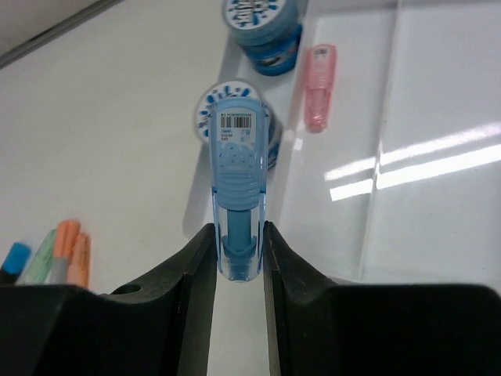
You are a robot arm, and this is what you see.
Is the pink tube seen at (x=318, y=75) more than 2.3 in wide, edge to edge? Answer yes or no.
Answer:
no
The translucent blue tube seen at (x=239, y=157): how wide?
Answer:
0.9 in
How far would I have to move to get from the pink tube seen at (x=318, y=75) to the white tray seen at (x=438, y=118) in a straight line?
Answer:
4.4 in
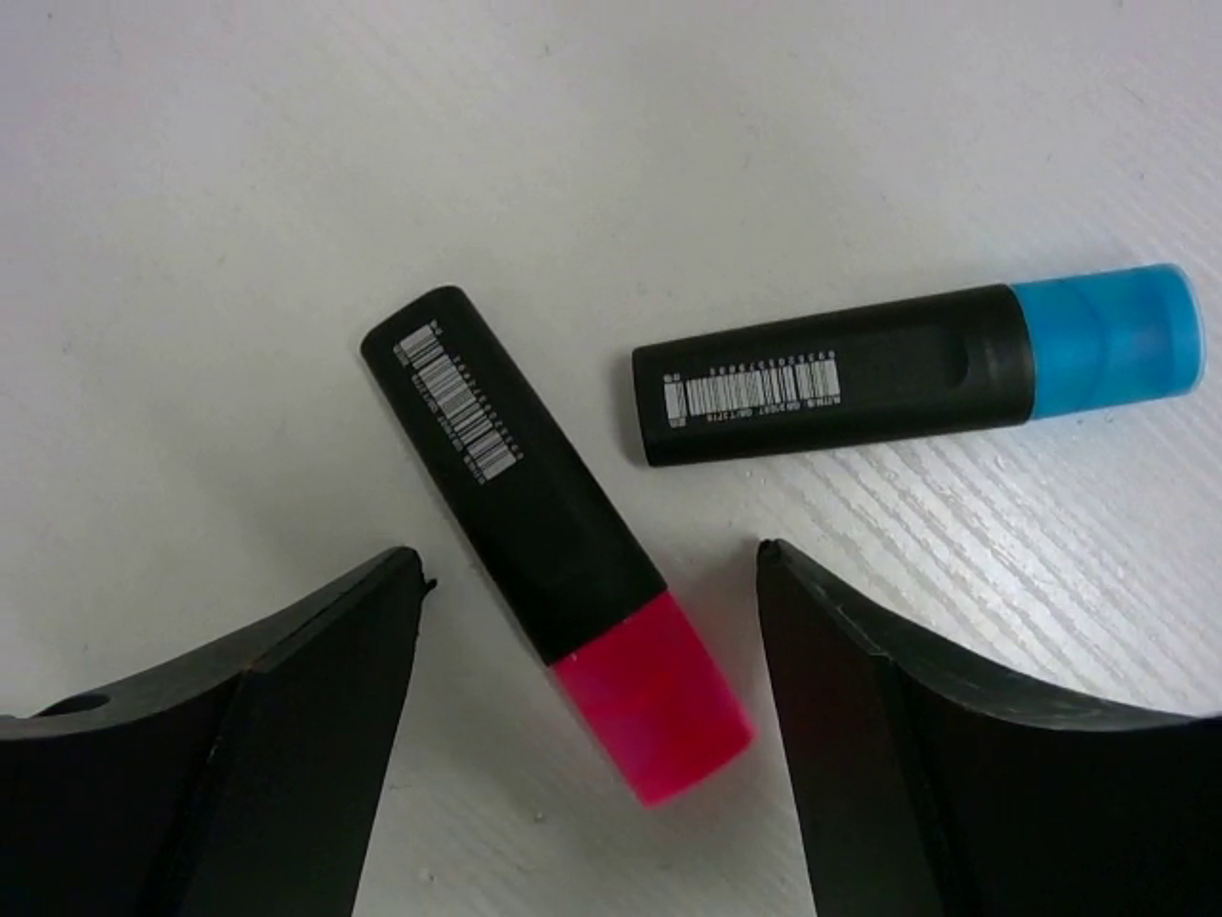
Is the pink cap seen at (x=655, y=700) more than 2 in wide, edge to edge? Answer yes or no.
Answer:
no
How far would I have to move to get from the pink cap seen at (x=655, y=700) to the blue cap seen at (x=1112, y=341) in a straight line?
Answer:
4.0 in
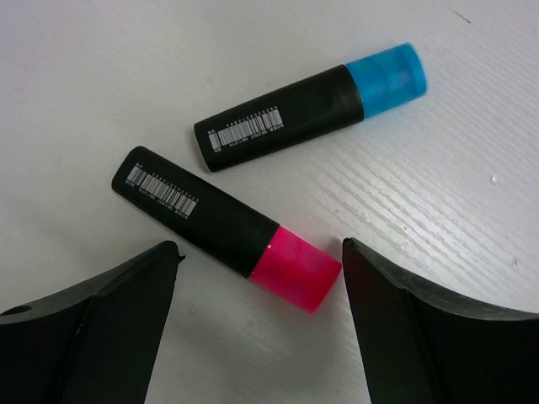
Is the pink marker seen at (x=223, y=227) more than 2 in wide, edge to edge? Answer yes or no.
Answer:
no
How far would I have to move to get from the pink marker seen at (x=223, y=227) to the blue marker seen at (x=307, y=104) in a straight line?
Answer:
2.5 in
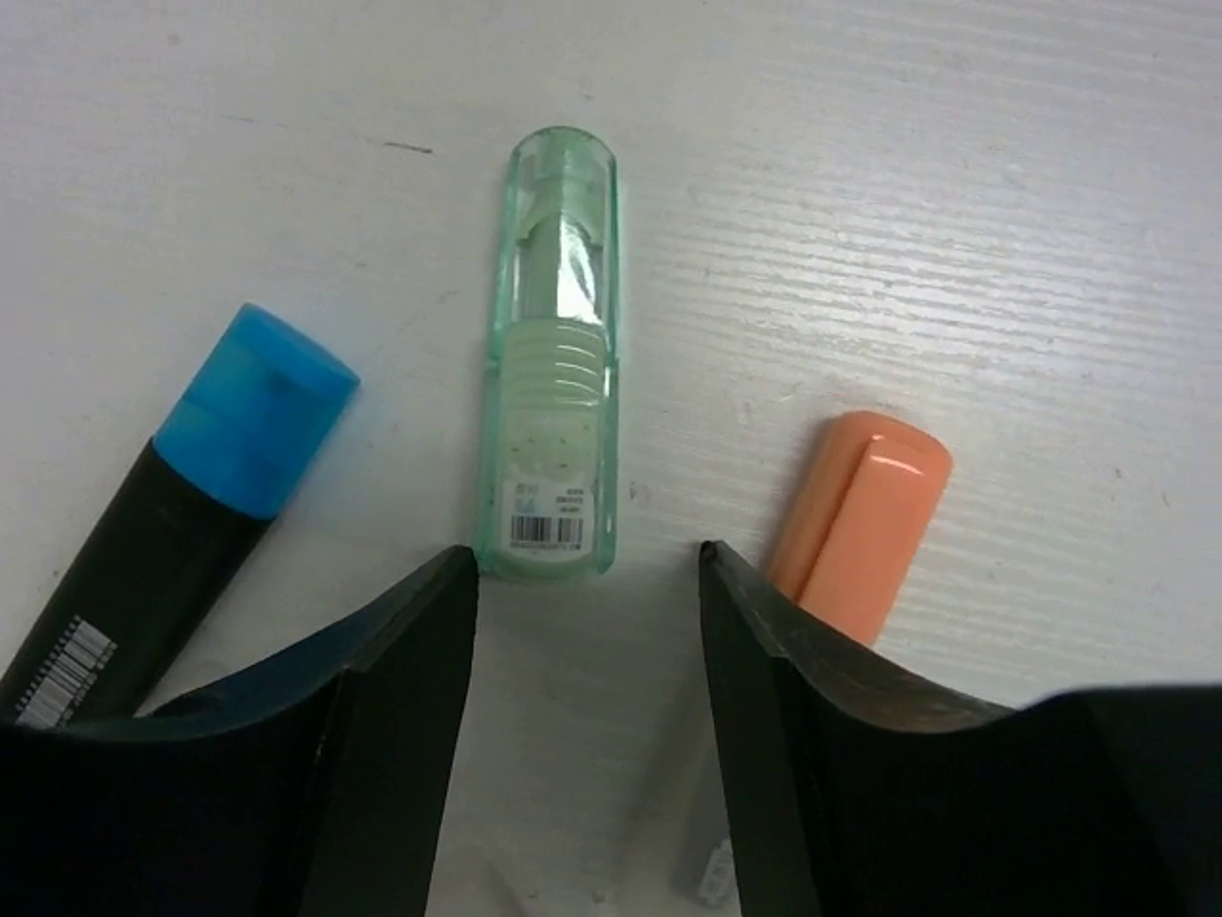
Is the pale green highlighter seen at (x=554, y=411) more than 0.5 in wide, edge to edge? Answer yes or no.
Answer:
yes
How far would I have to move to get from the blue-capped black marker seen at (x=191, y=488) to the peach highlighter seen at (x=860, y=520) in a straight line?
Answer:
4.7 in
